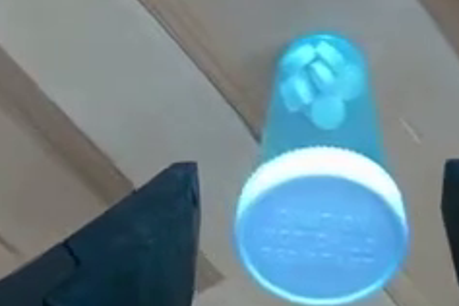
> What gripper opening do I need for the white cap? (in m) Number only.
0.025
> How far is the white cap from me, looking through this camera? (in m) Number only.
0.092
